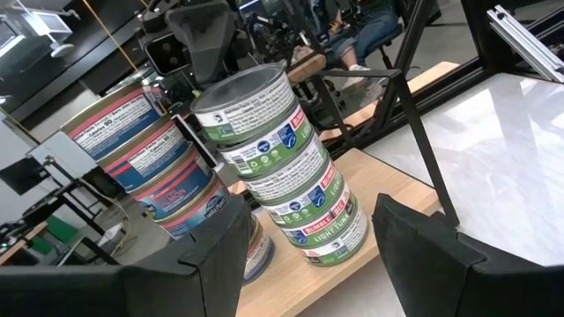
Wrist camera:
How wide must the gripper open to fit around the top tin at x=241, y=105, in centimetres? 7.6
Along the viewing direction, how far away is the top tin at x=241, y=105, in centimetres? 21.1
